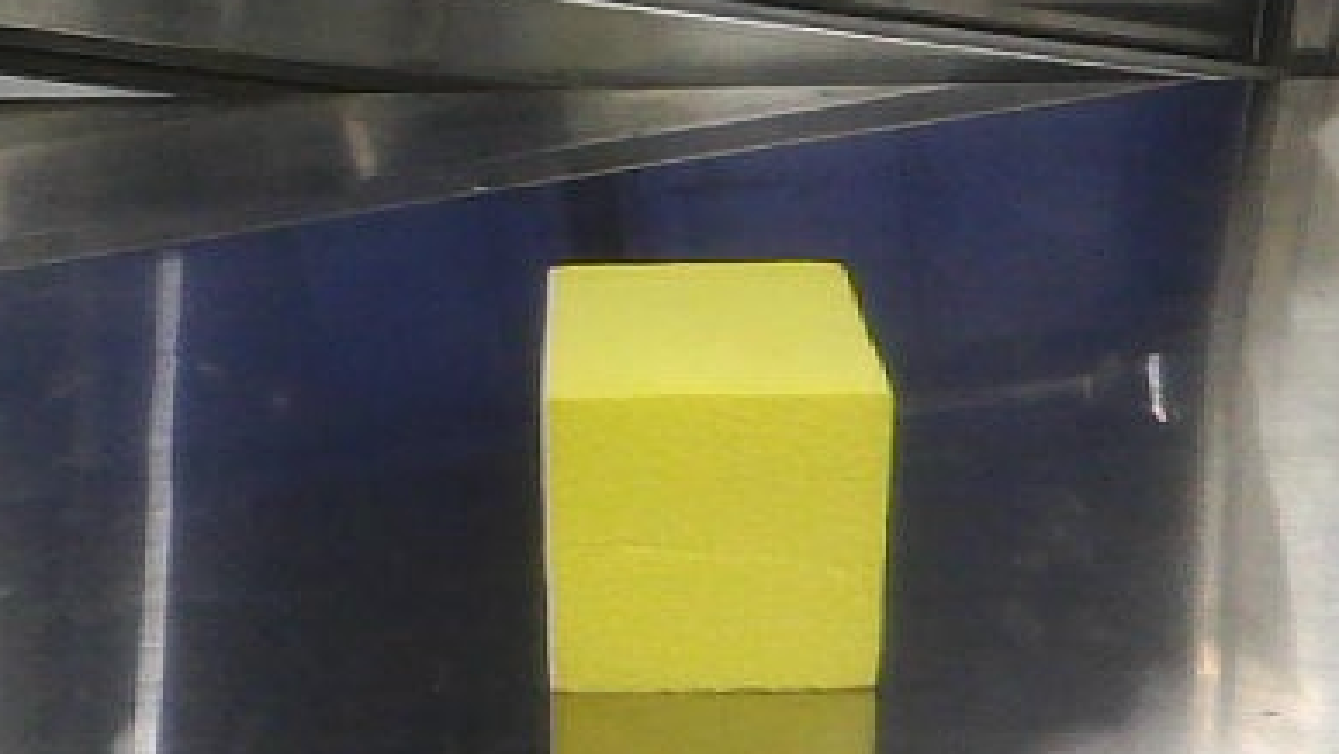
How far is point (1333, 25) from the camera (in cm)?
66.1
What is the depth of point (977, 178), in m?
0.764
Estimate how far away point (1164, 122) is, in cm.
77.1
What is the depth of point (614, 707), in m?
0.308
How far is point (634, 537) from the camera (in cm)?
29.6
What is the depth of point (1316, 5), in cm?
66.3
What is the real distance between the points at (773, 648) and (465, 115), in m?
0.415
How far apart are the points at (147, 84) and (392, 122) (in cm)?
13.5
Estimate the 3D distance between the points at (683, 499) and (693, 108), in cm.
40.8
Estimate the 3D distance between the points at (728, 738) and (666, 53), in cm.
40.7
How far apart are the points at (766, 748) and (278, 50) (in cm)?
43.4
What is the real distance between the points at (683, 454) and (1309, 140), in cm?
48.9
